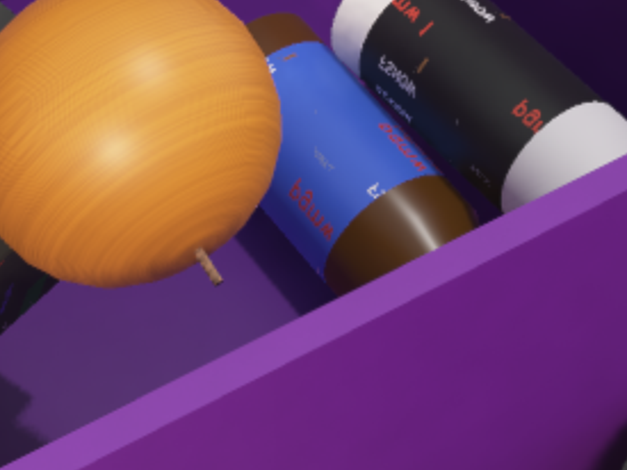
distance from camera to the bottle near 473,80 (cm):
83.7
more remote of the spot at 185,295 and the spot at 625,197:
spot at 185,295
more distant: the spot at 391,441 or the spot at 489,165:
spot at 489,165
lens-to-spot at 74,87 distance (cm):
64.4
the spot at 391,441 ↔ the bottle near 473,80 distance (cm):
21.0
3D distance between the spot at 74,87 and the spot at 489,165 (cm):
21.9
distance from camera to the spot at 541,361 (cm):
67.4
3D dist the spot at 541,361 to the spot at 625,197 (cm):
5.9
